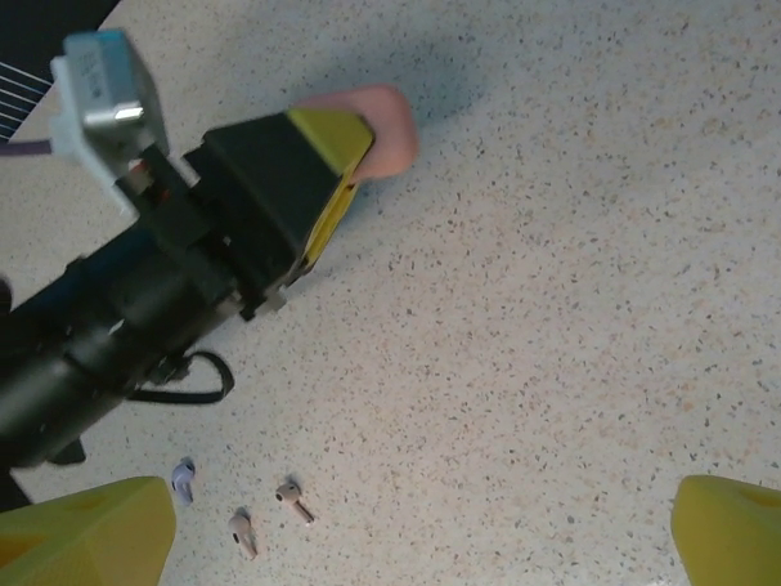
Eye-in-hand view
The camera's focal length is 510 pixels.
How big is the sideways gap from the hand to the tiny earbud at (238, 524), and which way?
I'd say 13.0 cm left.
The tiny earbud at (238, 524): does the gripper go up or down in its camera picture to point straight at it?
Down from the camera's view.
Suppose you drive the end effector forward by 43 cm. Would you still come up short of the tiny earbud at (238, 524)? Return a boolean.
False
